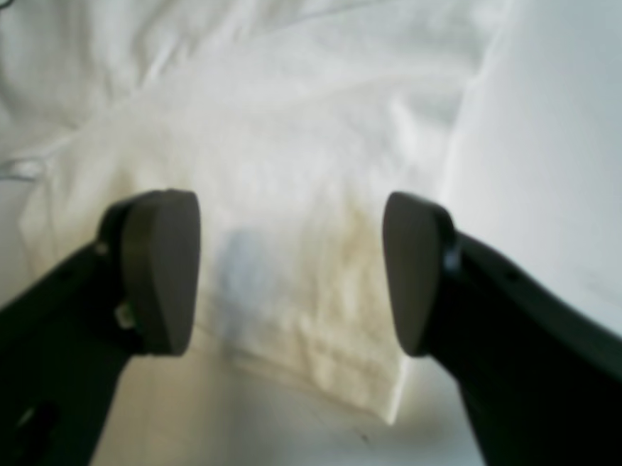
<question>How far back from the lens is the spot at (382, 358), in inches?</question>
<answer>4.7 inches</answer>
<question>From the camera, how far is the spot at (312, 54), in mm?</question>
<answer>140 millimetres</answer>
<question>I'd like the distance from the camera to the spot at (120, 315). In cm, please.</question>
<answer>8.0 centimetres</answer>
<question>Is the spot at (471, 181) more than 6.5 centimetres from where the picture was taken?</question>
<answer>yes</answer>
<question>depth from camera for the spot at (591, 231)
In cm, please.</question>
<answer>10.9 centimetres</answer>
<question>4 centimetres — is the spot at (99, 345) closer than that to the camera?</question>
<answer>no</answer>
